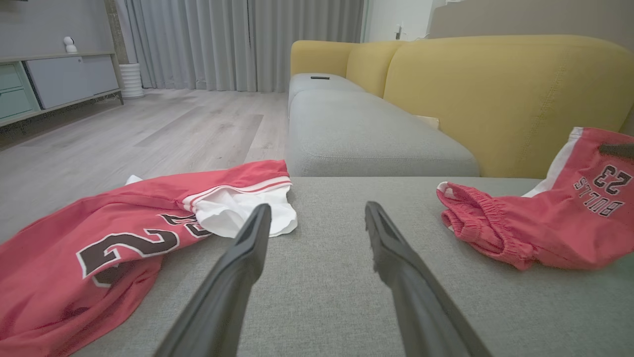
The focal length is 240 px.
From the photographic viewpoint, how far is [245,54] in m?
3.327

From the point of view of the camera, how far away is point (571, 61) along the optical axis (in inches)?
21.20

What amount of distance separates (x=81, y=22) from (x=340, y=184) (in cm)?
344.6

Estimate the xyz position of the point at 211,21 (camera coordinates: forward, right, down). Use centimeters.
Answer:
(309.1, -137.8, -219.8)

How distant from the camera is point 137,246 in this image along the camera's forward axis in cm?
20.9

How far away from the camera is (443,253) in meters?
0.279

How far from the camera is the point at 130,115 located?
7.048ft

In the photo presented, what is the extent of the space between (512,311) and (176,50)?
4.192 metres

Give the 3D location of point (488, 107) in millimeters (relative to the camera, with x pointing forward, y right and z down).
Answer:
(737, 533, -254)

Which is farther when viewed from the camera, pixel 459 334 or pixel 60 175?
pixel 60 175

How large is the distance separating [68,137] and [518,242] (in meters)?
2.412

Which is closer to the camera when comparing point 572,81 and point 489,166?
point 572,81

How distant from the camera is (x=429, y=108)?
1068mm

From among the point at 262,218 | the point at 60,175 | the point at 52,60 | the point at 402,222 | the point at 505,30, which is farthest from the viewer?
the point at 52,60

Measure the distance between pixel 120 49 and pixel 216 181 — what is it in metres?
3.429

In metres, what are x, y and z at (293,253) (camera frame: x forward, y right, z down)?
(0.271, -0.026, 0.072)

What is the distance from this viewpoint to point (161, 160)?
4.489ft

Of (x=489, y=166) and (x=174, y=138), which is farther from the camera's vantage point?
(x=174, y=138)

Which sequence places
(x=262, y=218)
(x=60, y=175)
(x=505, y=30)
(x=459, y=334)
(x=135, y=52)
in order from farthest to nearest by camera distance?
1. (x=135, y=52)
2. (x=60, y=175)
3. (x=505, y=30)
4. (x=262, y=218)
5. (x=459, y=334)

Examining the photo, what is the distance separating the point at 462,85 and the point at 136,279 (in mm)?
1046

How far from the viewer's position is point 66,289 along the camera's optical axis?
6.84 inches

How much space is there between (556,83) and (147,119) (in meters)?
2.551

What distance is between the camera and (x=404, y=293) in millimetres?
70
